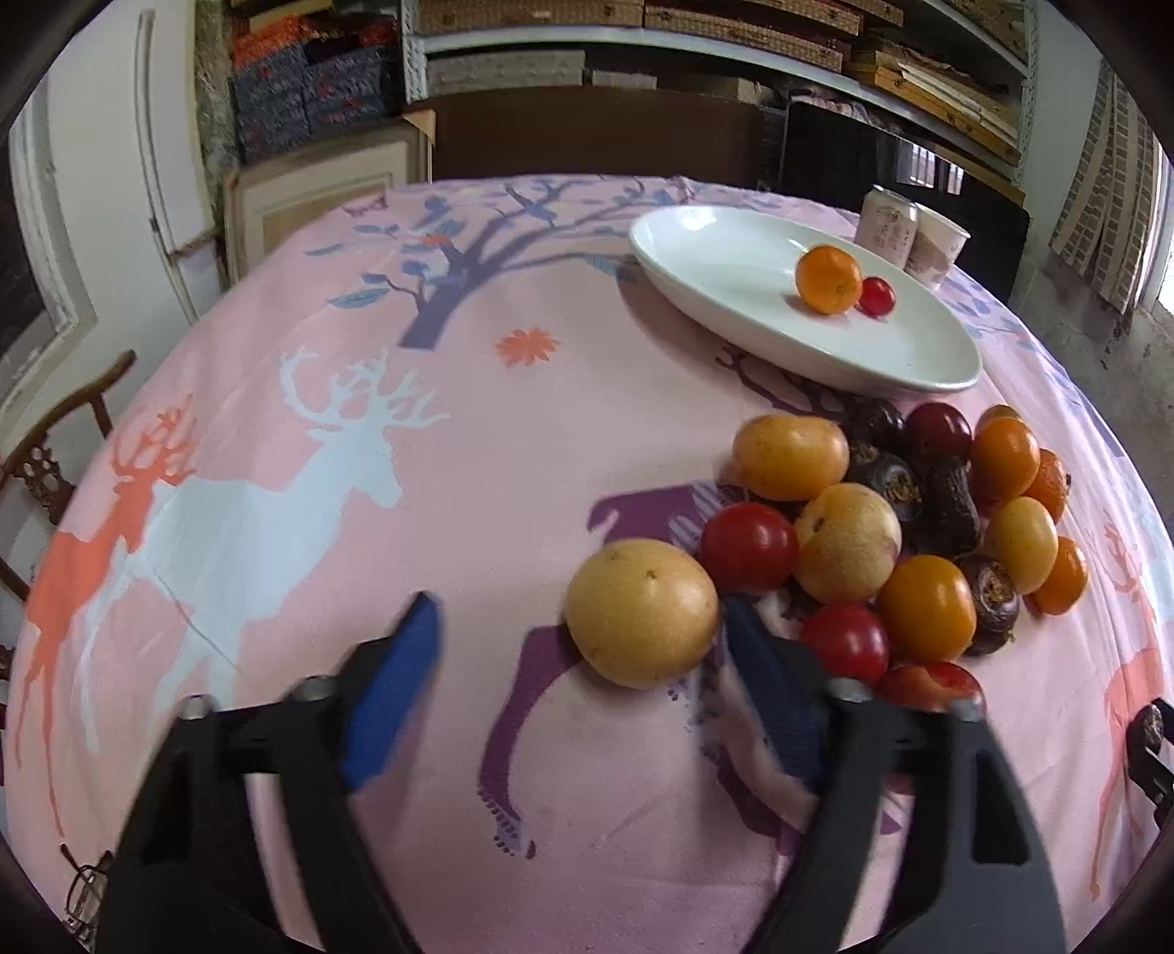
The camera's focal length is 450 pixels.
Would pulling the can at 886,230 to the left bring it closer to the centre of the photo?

yes

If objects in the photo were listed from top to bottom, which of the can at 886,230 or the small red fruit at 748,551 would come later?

the small red fruit

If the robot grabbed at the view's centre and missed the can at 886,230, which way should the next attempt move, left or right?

right

